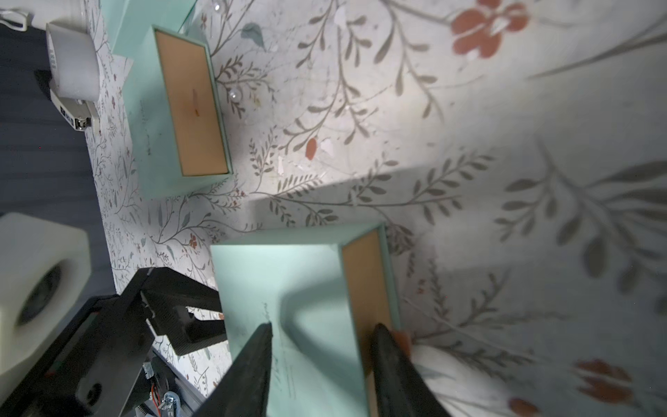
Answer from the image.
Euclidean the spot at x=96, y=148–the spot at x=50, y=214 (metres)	0.219
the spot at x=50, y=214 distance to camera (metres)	0.533
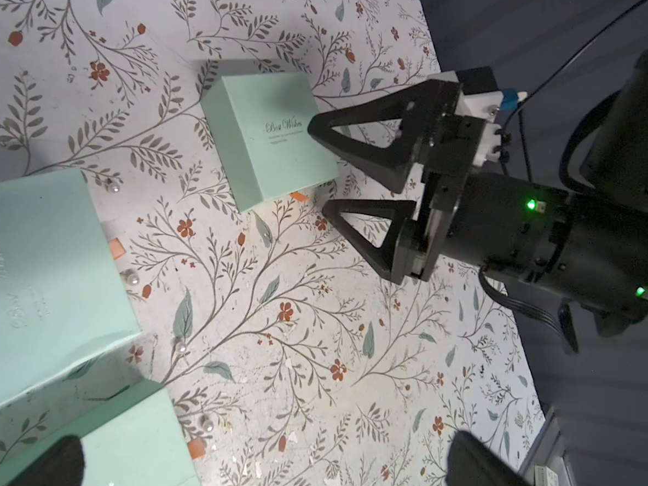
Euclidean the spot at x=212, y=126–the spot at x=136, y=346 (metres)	0.164
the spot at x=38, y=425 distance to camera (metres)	0.174
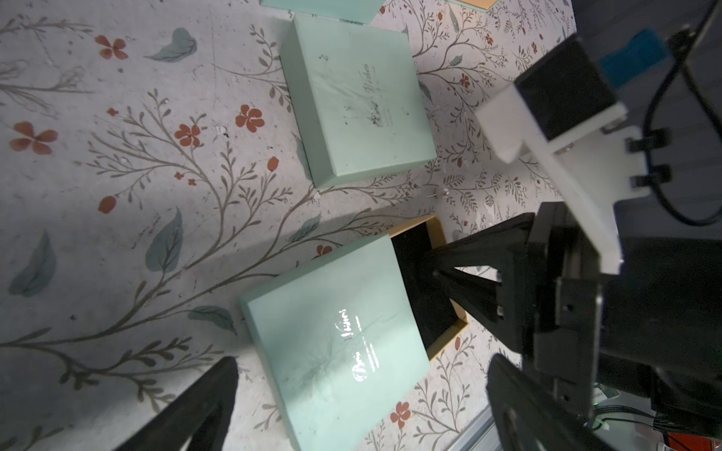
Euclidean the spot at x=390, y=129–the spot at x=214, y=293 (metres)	0.146
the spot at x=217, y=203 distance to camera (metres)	0.148
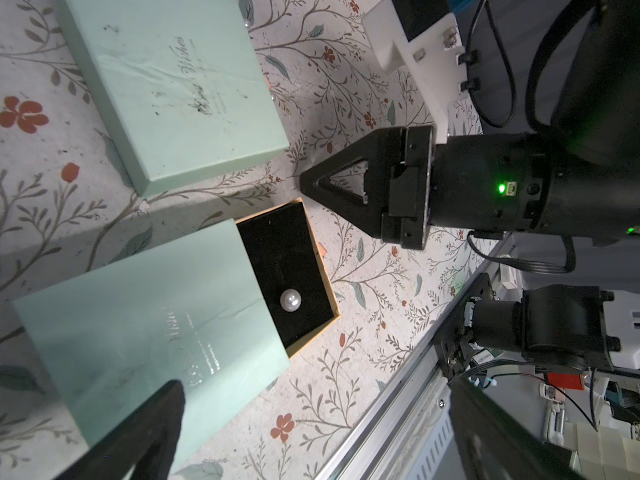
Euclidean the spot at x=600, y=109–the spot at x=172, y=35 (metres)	0.198
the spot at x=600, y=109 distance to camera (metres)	0.105
